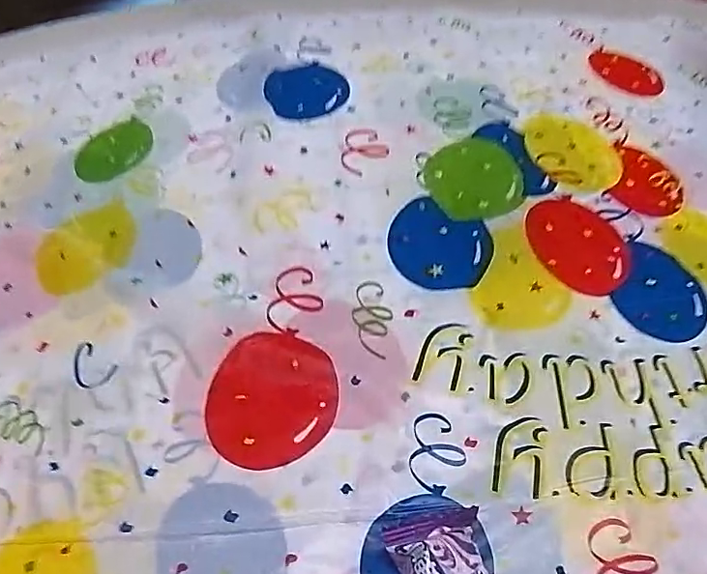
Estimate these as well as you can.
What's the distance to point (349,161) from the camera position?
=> It's about 31.4 centimetres away.
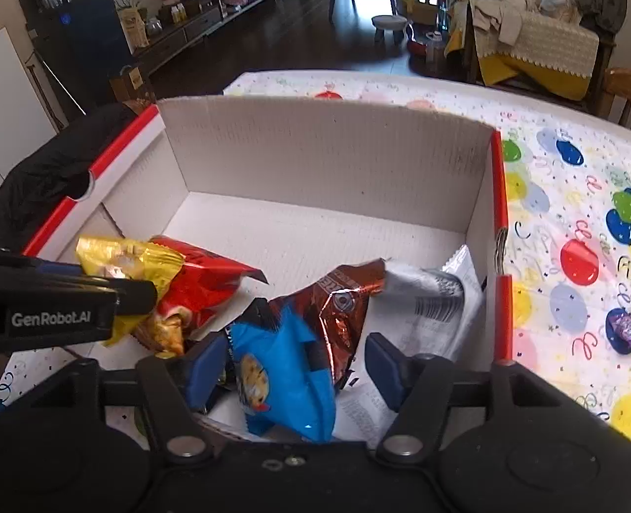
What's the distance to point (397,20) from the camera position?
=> It's about 231.1 centimetres away.
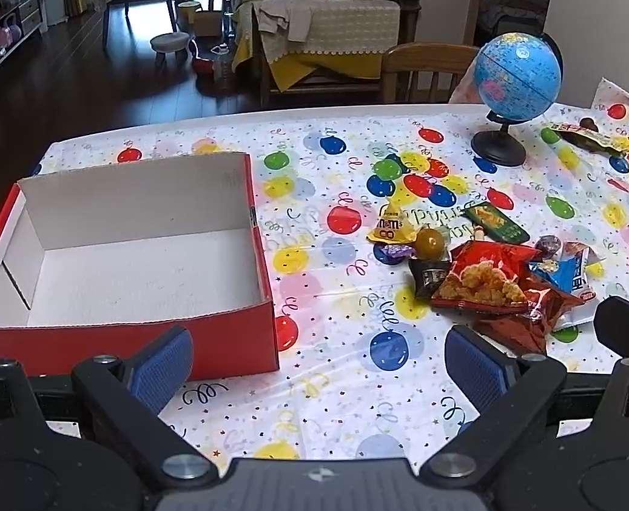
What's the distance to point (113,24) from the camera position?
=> It's about 347.4 centimetres away.
